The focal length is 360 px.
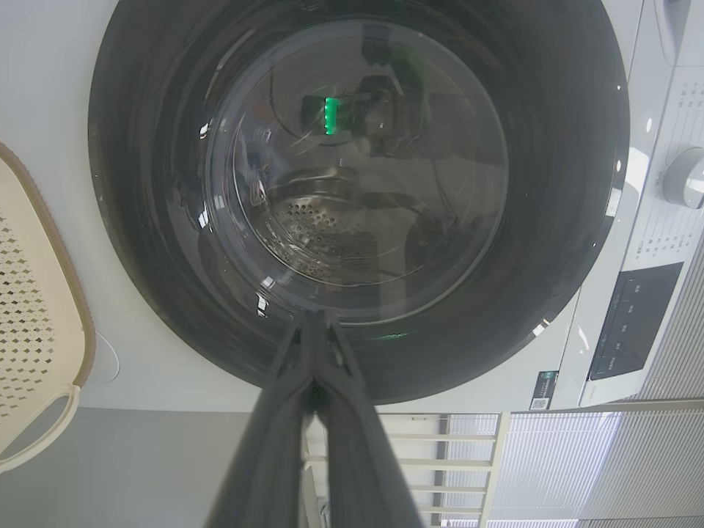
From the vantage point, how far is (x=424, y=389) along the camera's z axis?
0.417 m

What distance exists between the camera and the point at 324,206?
0.378 meters

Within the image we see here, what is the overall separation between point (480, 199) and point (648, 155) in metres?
0.160

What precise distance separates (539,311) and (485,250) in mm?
83

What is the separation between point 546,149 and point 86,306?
527 millimetres

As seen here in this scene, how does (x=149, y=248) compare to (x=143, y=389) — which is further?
(x=143, y=389)

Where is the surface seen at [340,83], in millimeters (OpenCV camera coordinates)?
(-10, -166, 335)

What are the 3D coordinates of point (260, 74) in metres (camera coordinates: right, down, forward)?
(-0.084, -0.175, 0.330)

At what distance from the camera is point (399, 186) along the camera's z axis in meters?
0.369

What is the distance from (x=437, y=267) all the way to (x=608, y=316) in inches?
8.28

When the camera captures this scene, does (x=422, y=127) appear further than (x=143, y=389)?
No

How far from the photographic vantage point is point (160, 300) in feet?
1.236

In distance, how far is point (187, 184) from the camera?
0.351 metres

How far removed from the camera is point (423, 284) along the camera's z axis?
402 mm

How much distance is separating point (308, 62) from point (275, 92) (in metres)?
0.040

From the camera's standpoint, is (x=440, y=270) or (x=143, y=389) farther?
(x=143, y=389)

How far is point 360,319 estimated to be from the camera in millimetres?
419

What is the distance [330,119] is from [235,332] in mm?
250

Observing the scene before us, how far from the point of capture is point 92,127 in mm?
313

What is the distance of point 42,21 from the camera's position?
1.002 feet

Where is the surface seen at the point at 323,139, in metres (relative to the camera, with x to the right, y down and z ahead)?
(-0.027, -0.121, 0.353)
